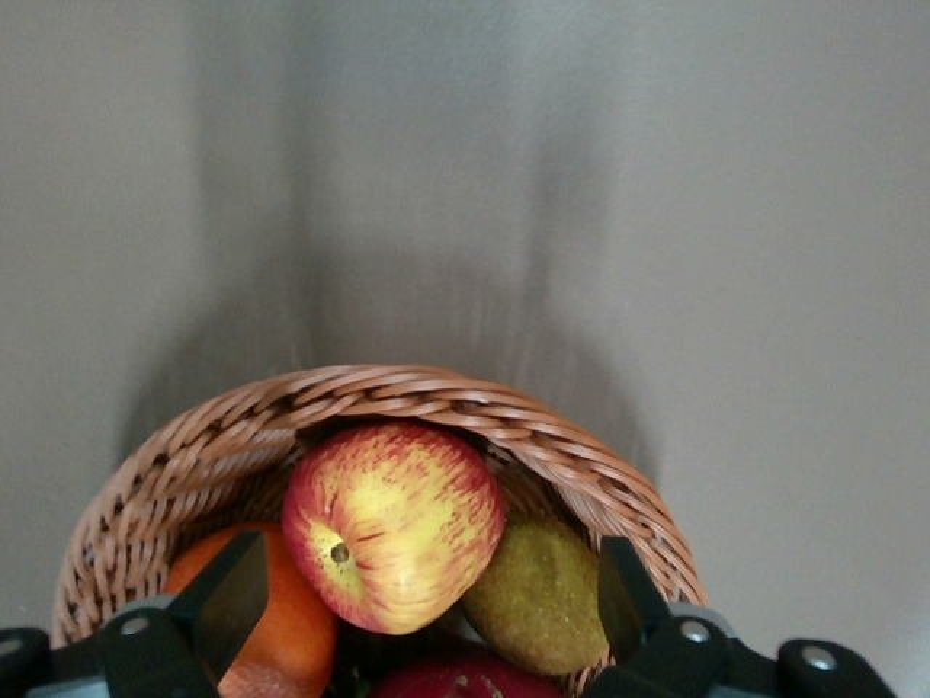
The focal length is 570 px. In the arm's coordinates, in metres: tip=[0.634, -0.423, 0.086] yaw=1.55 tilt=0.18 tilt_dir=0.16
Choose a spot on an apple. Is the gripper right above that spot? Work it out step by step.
Apple: pixel (393, 516)
Spot straight below the gripper: (434, 561)
Error right in the picture ≈ -0.011 m
Error up in the picture ≈ 0.014 m
Picture right, in the arm's axes = (cos(yaw), sin(yaw)) = (cos(1.55), sin(1.55)) = (0.021, 1.000)
Picture up, in the arm's axes = (-sin(yaw), cos(yaw)) = (-1.000, 0.021)
Move = error right * picture right + error up * picture up = -0.011 * (0.021, 1.000) + 0.014 * (-1.000, 0.021) = (-0.014, -0.011) m
New position = tip + move = (0.634, -0.423) + (-0.014, -0.011) = (0.620, -0.434) m
Distance to move = sqrt((-0.014)^2 + (-0.011)^2) = 0.018 m
Lined up (within 0.02 m)? 0.018 < 0.02, so yes
